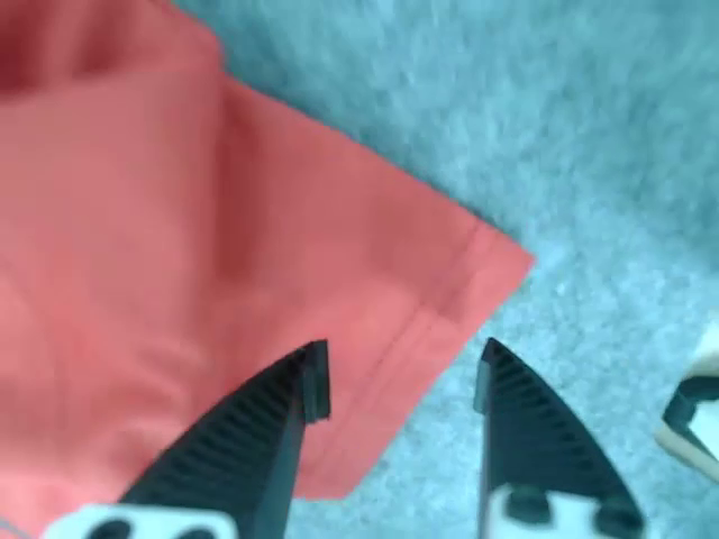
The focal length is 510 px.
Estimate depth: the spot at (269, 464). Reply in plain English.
Looking through the camera, the spot at (269, 464) is about 9.0 cm away.
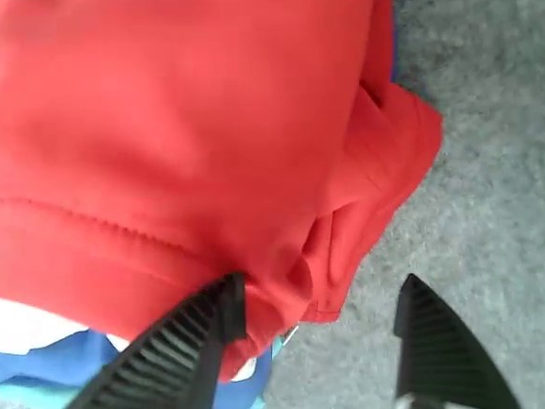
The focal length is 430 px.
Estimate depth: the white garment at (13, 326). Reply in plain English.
Looking through the camera, the white garment at (13, 326) is about 16.3 cm away.
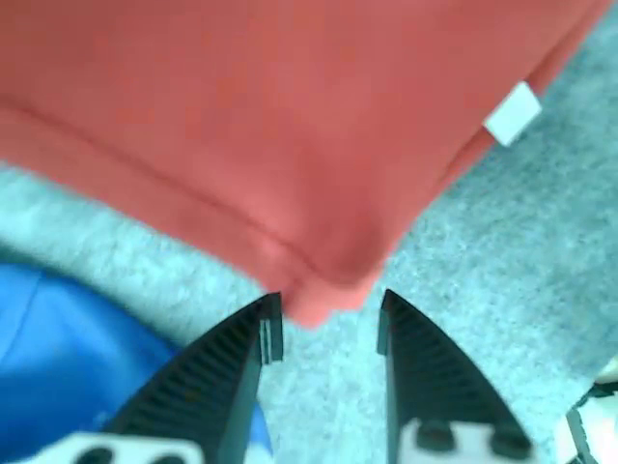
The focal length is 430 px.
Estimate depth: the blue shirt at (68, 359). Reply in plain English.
Looking through the camera, the blue shirt at (68, 359) is about 14.2 cm away.
